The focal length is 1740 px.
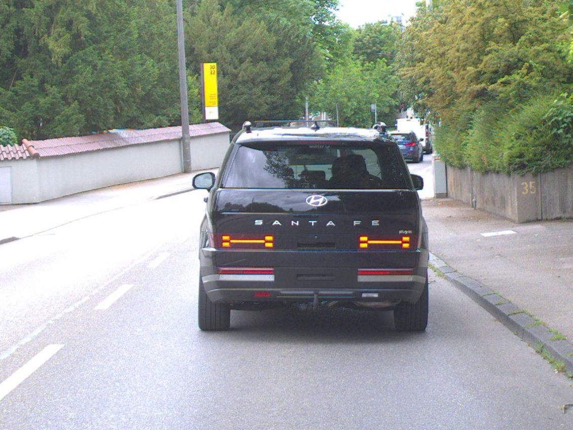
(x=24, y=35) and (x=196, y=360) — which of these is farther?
(x=24, y=35)

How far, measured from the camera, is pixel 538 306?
54.4 feet

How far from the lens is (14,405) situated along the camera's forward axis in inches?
429

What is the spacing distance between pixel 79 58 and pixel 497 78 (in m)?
28.5

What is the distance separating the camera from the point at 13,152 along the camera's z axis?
52175 mm

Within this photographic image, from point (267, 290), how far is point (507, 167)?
58.1 feet

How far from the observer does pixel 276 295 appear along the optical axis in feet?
43.3

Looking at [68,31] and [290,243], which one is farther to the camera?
[68,31]

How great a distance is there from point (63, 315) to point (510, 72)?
49.8ft

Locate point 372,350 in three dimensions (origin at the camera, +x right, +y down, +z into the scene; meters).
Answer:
(0.66, 1.04, 13.42)

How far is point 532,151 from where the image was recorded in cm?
2885

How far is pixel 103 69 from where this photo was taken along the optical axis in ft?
195

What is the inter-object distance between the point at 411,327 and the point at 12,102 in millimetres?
45944

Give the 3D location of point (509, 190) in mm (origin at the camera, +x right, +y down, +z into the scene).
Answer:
(4106, -447, 32008)

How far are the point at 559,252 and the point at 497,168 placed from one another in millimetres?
7456

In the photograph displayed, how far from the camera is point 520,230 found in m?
30.1

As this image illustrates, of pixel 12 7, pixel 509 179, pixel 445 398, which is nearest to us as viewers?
pixel 445 398

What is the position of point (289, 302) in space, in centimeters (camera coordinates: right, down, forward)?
(2, 66, 1323)

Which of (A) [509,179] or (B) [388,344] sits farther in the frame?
(A) [509,179]

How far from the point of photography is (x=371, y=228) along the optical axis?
43.3 feet

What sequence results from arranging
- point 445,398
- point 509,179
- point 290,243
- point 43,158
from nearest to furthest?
point 445,398 → point 290,243 → point 509,179 → point 43,158

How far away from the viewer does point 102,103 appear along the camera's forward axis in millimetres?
58525

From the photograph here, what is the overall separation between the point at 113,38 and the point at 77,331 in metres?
46.4
